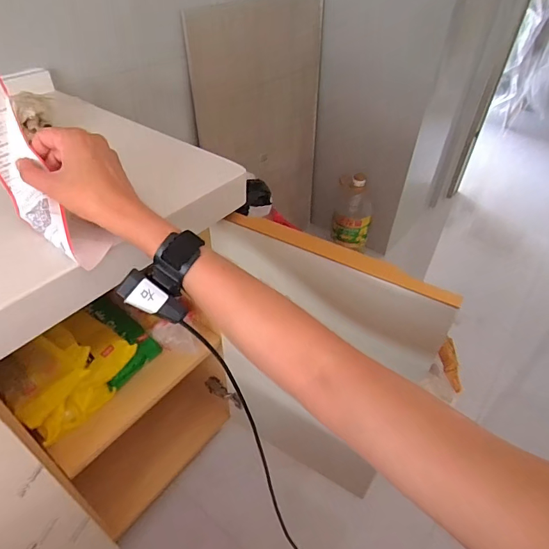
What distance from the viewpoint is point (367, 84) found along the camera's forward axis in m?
1.39

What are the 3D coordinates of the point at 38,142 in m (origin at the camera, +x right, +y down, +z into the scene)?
(-0.243, -0.136, 0.403)

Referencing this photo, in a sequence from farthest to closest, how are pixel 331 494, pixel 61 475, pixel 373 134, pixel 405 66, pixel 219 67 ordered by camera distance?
pixel 373 134 > pixel 405 66 > pixel 219 67 > pixel 331 494 > pixel 61 475

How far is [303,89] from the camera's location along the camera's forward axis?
1.37 metres

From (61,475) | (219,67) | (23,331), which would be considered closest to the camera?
(23,331)

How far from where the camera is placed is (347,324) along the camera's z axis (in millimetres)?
552

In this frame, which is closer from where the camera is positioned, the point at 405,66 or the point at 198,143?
the point at 198,143

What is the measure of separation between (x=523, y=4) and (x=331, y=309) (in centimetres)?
151.3

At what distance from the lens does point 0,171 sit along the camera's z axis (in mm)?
411

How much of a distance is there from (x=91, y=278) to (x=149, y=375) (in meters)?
0.36

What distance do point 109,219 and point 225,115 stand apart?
0.78m

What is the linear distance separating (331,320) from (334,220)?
1095 mm

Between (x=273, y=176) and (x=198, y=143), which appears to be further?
(x=273, y=176)

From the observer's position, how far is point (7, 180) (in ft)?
1.36

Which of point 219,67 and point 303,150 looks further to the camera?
point 303,150

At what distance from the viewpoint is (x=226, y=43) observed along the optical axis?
0.97 meters

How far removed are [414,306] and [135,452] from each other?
811 mm

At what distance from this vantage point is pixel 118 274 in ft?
1.33

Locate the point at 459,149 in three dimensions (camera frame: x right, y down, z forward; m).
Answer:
(0.865, -0.586, 1.828)

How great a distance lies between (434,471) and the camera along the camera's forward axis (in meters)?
0.26

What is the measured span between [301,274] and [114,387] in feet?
1.26

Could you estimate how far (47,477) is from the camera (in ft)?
1.73

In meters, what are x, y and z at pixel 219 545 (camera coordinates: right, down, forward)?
(-0.124, 0.606, 0.872)
